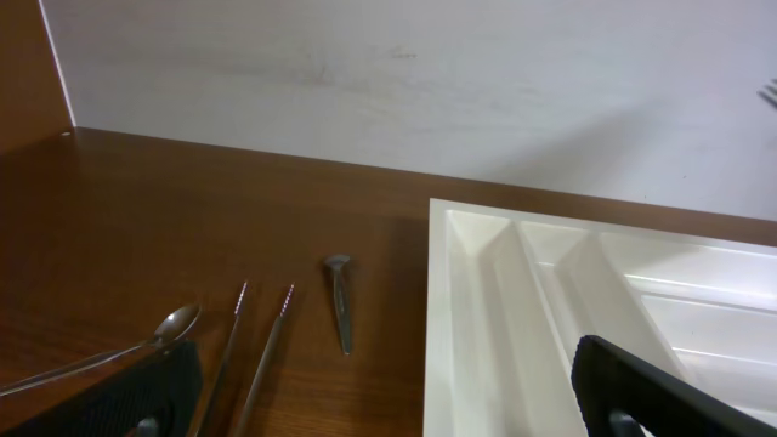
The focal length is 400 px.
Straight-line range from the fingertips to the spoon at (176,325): 26.9 centimeters.
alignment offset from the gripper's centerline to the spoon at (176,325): Left 16.5 centimeters, then down 13.5 centimeters.
